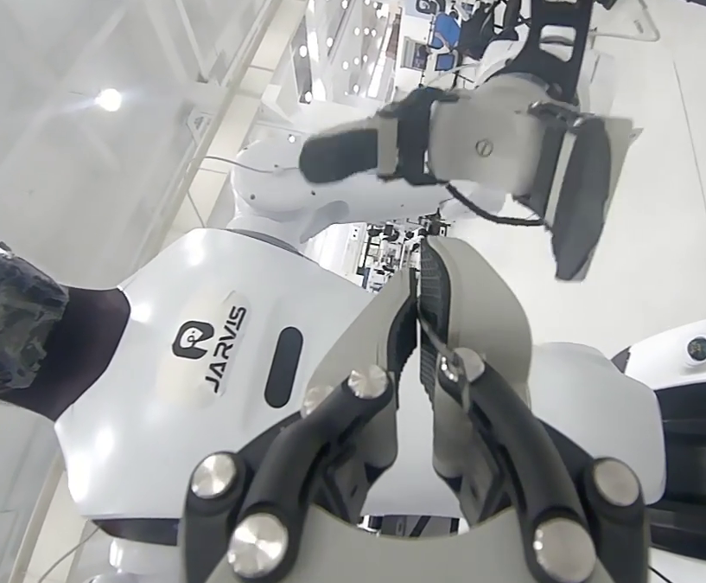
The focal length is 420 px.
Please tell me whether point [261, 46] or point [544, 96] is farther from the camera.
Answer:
Point [261, 46].
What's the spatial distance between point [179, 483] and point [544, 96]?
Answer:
37.0 cm.
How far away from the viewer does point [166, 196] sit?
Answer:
449.3 cm.
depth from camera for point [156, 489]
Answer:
34.3 cm.
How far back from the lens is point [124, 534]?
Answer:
37.2 cm.
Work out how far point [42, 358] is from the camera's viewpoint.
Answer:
39.5 cm.
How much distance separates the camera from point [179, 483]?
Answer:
34.0 cm.
